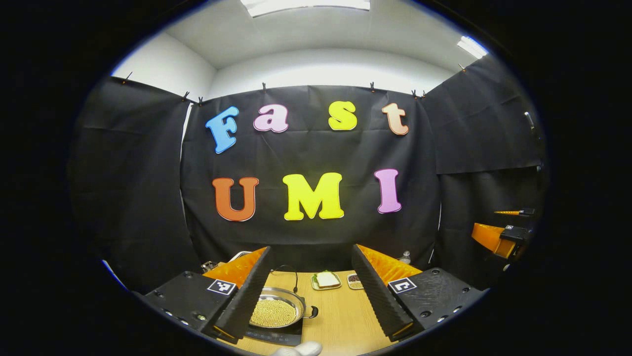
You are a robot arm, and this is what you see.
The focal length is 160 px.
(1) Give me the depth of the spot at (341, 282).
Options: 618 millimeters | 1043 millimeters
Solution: 618 millimeters
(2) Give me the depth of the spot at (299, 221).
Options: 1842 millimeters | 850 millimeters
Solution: 850 millimeters
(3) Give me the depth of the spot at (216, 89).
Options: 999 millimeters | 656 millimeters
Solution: 999 millimeters
